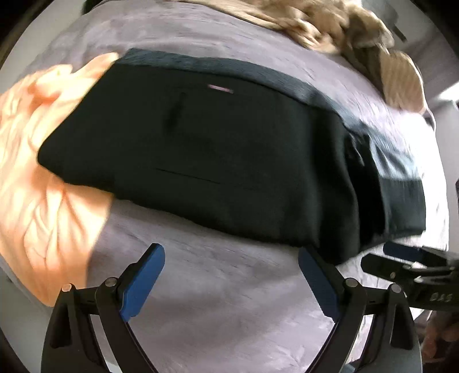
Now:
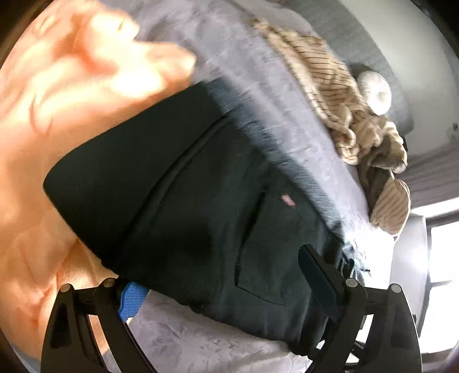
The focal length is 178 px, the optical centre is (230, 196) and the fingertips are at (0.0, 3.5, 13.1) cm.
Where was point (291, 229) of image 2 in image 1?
[235, 110]
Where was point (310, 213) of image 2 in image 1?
[262, 92]
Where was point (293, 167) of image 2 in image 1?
[212, 63]
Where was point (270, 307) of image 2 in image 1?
[236, 194]
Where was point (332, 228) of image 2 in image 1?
[310, 101]
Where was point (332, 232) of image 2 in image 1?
[313, 105]
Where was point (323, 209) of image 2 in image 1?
[277, 82]
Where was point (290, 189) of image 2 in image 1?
[220, 80]
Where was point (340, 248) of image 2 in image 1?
[337, 122]
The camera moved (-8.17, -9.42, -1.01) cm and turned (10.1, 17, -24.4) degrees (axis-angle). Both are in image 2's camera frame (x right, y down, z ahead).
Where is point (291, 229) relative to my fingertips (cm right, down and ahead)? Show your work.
Same point in image 1: (235, 110)
Lens distortion: too large to triangulate
Estimated depth: about 18.3 cm
Right of the camera: about 6.7 cm
Down from the camera: about 3.6 cm
Offset = (right, down, depth) - fingertips = (6.7, 3.6, 18.3) - (0.0, 3.5, 13.1) = (6.7, 0.1, 5.2) cm
If I closed now, would that point be between the fingertips? no
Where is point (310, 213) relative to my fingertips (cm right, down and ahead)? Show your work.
Same point in image 1: (262, 92)
Lens distortion: too large to triangulate
Estimated depth: about 20.8 cm
Right of the camera: about 10.1 cm
Down from the camera: about 2.1 cm
Offset = (right, down, depth) - fingertips = (10.1, 2.1, 20.8) - (0.0, 3.5, 13.1) = (10.1, -1.4, 7.7) cm
If I closed now, would that point be between the fingertips? no
